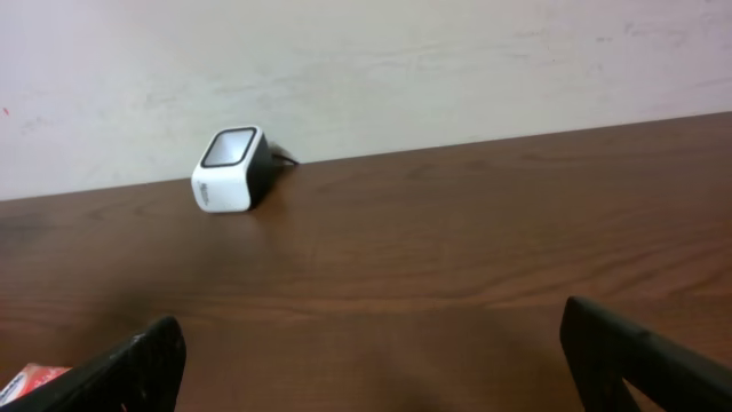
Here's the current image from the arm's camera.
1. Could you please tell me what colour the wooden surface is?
Dark reddish brown
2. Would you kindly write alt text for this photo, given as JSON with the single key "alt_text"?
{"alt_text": "A small boxy device with a cable sits at the back of a wooden tabletop against a pale wall, with dark gripper fingers at the lower corners."}
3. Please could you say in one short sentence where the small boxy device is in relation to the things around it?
The small boxy device is on the wooden surface, next to the wall.
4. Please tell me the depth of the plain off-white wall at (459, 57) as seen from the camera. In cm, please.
52.3 cm
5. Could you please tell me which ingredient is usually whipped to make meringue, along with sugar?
Egg whites
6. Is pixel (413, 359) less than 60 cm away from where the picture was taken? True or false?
true
